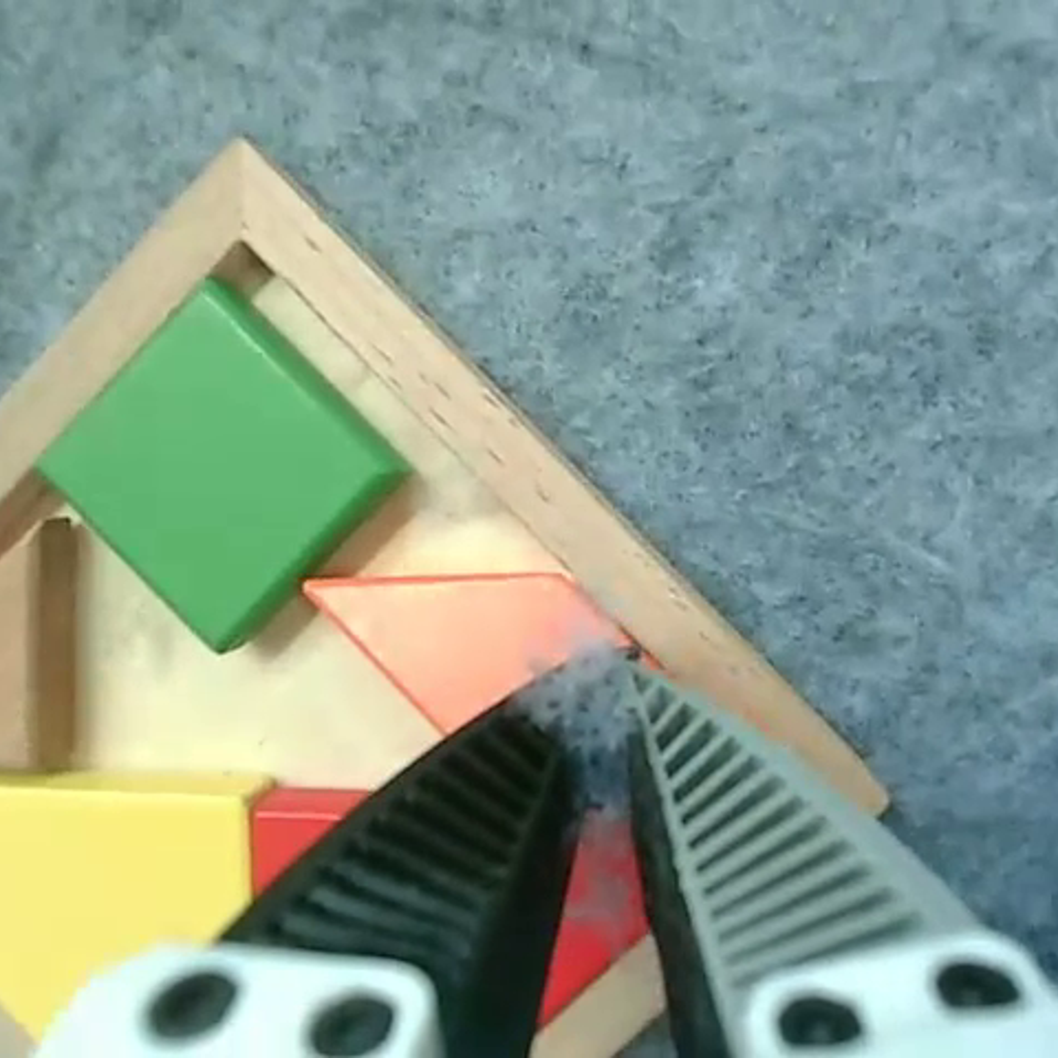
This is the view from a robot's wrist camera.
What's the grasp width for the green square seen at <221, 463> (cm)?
3.5
